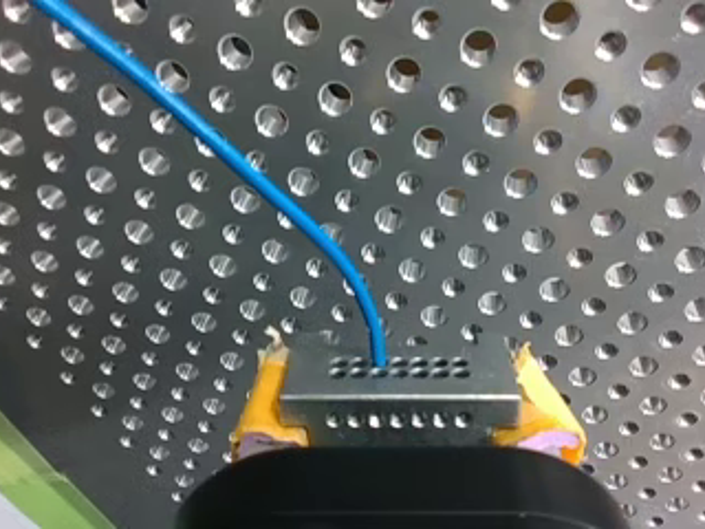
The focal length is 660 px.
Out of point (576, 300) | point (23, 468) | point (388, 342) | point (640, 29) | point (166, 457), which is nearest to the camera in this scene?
point (640, 29)

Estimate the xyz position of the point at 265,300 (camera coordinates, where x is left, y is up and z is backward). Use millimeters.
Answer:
(30, -13, -229)

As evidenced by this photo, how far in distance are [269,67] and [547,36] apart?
7.2cm

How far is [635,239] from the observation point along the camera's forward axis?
19.2 centimetres

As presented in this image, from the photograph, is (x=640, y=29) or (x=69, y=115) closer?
(x=640, y=29)

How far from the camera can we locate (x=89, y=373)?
26.7cm

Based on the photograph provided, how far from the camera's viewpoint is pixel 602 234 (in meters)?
0.193

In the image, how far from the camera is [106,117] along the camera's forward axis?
0.647 feet

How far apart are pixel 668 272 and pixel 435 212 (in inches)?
2.88

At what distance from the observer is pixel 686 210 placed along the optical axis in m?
0.185

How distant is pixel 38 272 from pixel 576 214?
0.595 ft

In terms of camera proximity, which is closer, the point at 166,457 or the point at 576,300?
the point at 576,300

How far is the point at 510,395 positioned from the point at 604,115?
0.091 m

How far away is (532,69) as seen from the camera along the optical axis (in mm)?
170

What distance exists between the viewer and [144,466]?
11.83 inches

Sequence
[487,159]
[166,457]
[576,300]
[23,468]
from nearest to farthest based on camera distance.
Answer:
[487,159], [576,300], [166,457], [23,468]

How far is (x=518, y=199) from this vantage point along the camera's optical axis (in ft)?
0.624

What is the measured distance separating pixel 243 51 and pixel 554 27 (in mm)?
81

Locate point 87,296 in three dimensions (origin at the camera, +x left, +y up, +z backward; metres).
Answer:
(0.094, -0.011, -0.242)

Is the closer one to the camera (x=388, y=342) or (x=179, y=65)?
(x=179, y=65)

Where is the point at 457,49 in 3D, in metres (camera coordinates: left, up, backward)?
(-0.027, 0.054, -0.168)

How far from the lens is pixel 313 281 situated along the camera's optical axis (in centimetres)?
22.1

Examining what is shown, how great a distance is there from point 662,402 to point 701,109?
4.40 inches
